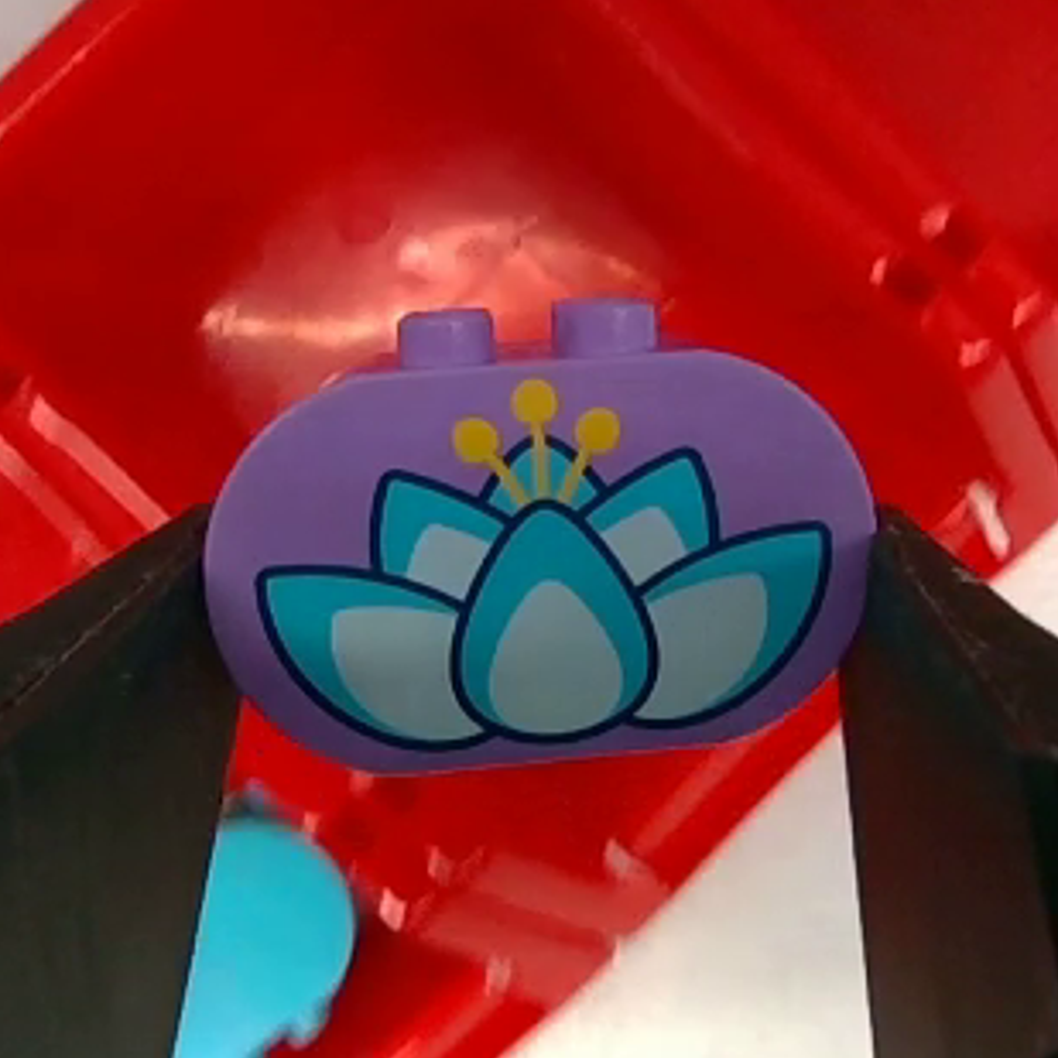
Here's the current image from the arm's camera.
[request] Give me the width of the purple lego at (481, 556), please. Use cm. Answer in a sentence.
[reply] The real-world width of the purple lego at (481, 556) is close to 3.7 cm.
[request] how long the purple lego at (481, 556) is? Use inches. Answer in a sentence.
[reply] The true length of the purple lego at (481, 556), not its pixel size, is 2.4 in.
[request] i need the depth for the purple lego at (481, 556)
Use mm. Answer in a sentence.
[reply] Along the camera's viewing axis, the purple lego at (481, 556) is 122 mm out.
